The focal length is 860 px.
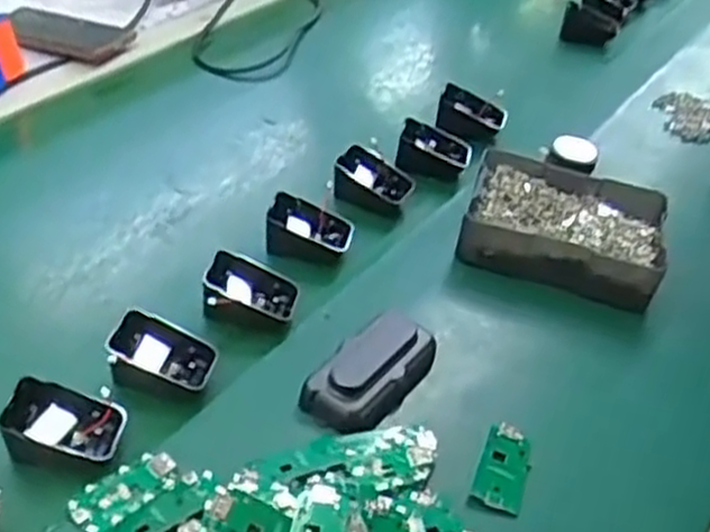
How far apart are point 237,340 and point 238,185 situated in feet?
0.684

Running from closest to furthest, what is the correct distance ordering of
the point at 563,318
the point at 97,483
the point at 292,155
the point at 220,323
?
the point at 97,483
the point at 220,323
the point at 563,318
the point at 292,155

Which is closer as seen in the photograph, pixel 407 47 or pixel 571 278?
pixel 571 278

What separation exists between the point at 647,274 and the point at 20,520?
0.483m

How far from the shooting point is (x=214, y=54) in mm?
973

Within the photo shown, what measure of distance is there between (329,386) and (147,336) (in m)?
0.129

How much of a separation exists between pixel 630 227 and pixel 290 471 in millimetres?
389

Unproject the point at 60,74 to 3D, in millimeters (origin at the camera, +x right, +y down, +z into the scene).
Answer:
(-325, -211, 936)

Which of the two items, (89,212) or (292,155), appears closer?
(89,212)

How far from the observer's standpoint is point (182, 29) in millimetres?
1028

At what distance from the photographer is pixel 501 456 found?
1.823ft

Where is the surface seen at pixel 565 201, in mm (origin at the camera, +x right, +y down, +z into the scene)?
(183, -56, 753)

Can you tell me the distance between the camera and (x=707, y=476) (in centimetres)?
67.6

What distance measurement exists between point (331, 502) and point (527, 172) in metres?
0.398

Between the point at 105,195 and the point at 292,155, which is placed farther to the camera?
the point at 292,155

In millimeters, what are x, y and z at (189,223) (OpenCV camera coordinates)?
(-145, -37, 748)

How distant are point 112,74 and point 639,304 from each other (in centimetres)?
59.1

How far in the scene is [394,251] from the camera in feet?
2.373

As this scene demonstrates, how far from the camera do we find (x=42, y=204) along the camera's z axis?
2.463 feet

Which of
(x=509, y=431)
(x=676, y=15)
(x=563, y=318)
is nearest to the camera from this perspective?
(x=509, y=431)

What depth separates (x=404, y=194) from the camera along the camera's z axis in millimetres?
764

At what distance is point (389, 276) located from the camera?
2.250 feet

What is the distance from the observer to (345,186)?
29.95 inches
